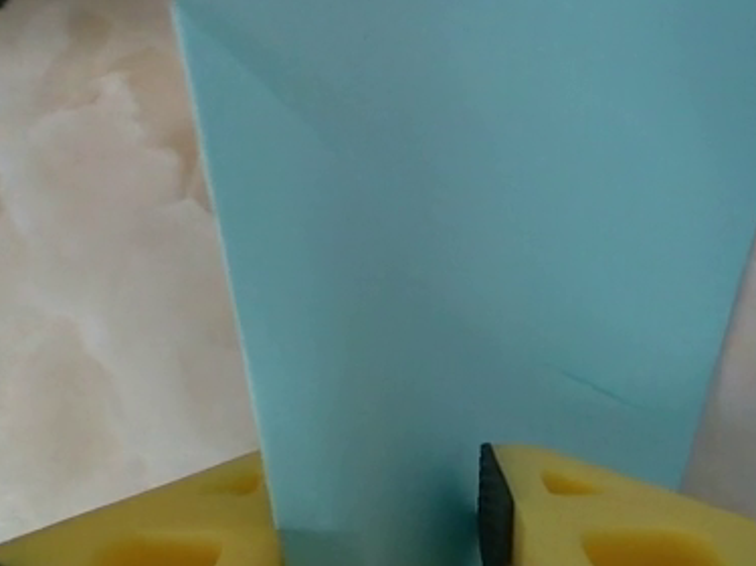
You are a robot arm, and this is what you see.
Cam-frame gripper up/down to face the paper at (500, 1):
Up.
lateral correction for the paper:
Right 0.017 meters.
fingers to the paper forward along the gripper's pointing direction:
0.067 meters.
